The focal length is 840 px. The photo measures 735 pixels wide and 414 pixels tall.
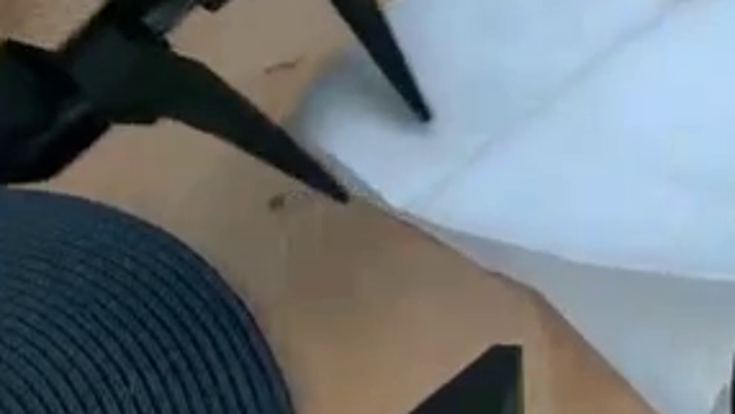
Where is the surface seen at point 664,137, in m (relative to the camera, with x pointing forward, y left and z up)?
(0.263, -0.097, 0.023)

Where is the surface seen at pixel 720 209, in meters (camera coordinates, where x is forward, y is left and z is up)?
(0.240, -0.107, -0.001)

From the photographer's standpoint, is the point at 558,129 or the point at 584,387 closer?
the point at 584,387

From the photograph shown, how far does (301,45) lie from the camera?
0.429m

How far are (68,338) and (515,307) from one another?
159mm

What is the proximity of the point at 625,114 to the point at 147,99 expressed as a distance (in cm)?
15.1

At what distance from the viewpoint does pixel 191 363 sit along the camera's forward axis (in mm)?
297

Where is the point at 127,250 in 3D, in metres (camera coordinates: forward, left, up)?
(0.346, 0.089, -0.017)

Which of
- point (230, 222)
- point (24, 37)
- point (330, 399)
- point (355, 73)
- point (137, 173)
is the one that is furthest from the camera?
point (24, 37)

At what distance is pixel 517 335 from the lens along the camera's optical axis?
10.65 inches

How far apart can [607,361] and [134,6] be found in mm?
182

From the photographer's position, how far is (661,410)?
0.776ft

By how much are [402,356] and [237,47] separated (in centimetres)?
22.0

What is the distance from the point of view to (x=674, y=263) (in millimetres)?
229

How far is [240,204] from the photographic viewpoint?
0.354 m

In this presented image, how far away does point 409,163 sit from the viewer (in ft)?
0.921

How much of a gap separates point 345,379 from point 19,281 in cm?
14.5

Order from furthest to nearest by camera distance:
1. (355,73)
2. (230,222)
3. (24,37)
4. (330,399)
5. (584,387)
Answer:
(24,37) → (230,222) → (355,73) → (330,399) → (584,387)

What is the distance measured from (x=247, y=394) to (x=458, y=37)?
0.485 feet

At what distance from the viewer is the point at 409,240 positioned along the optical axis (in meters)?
0.315

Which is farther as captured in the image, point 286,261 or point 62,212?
point 62,212

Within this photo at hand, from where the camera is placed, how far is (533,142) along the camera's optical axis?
10.70 inches

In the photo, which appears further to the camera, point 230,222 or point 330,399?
point 230,222
